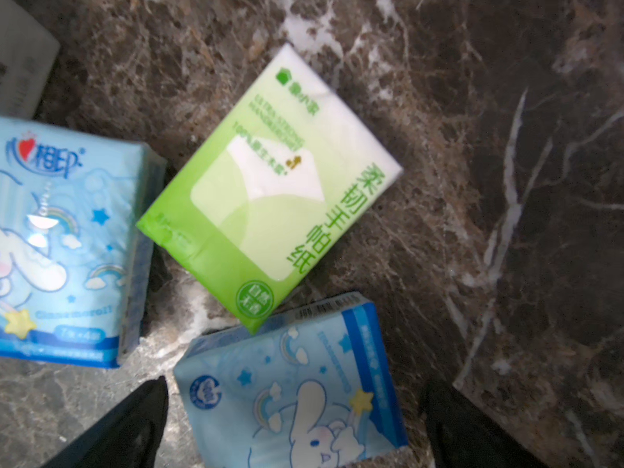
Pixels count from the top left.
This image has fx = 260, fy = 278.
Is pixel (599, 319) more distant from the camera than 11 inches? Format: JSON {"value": false}
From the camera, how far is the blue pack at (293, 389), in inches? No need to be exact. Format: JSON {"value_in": 4}
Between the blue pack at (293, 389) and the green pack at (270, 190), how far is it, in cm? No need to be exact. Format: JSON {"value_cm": 6}
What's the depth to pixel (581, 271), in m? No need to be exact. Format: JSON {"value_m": 0.13}
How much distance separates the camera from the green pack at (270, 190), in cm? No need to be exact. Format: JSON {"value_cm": 8}
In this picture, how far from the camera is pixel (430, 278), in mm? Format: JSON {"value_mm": 121}
